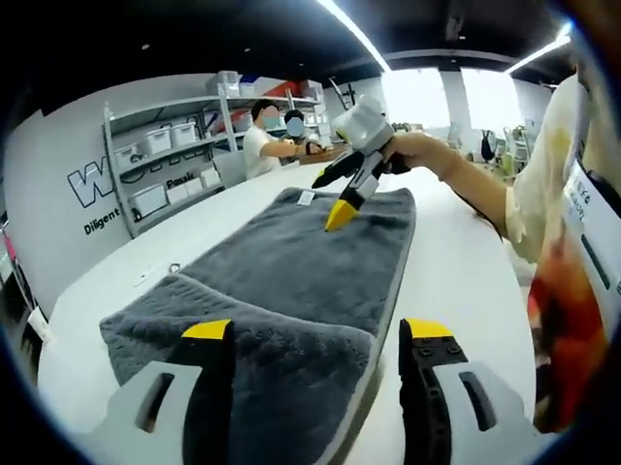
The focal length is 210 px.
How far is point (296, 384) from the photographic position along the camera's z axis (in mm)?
108

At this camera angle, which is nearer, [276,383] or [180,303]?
[276,383]

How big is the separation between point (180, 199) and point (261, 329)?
92.81 inches

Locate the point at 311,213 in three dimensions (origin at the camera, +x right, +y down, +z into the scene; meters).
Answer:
(-0.005, -0.036, 0.413)

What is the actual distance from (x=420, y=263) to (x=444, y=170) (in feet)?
0.577

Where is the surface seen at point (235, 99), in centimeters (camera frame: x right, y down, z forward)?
(-109.2, -182.8, 225.6)

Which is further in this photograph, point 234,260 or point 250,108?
point 250,108

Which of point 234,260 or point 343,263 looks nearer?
point 343,263

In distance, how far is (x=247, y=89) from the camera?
243.4 centimetres

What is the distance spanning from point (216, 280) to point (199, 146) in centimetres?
294.4

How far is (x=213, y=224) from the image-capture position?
0.525 metres

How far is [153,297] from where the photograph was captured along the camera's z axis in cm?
21.8

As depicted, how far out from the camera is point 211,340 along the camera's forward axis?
81 millimetres

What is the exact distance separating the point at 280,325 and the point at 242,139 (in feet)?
10.997

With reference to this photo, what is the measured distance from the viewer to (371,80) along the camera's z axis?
464.3cm

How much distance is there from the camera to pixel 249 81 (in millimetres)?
3134

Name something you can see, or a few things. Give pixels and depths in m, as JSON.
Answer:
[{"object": "white counter", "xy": [456, 262], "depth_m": 0.194}, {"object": "grey towel", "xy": [291, 281], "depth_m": 0.227}]

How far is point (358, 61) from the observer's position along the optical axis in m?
3.613
